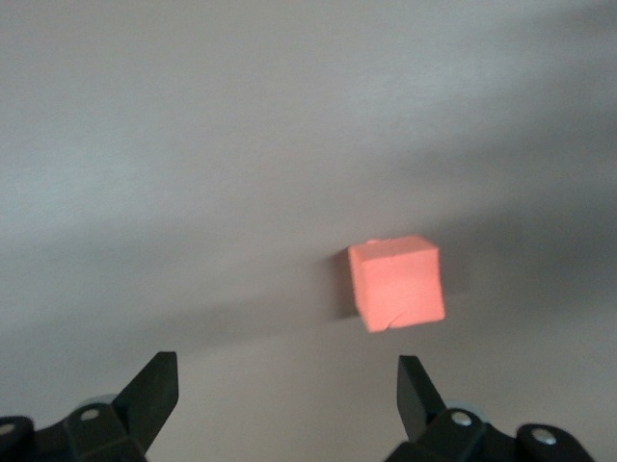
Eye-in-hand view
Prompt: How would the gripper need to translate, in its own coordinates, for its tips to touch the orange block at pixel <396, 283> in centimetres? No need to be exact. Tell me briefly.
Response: Roughly 8 centimeters right, 1 centimeter up and 13 centimeters forward.

